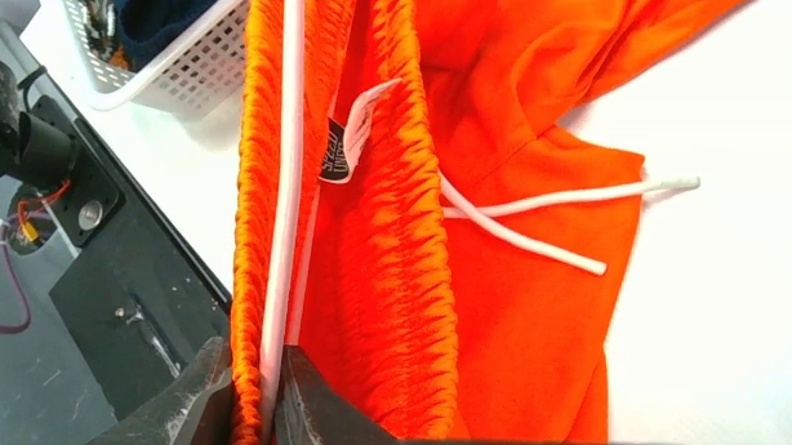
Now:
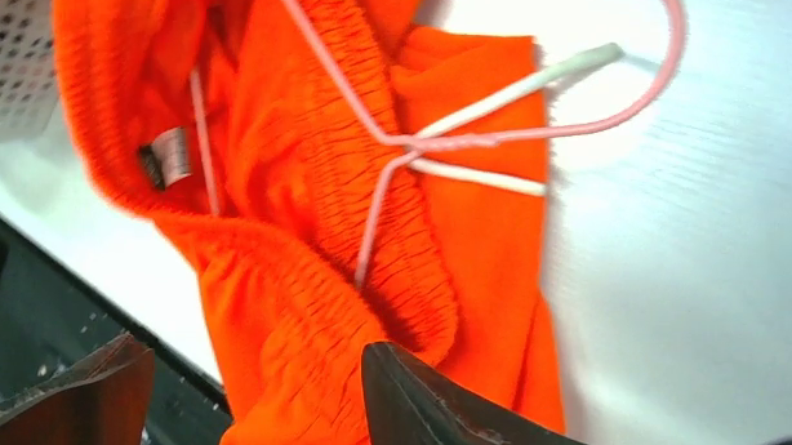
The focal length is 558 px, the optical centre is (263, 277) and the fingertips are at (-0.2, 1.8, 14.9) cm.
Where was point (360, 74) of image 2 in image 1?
[505, 142]
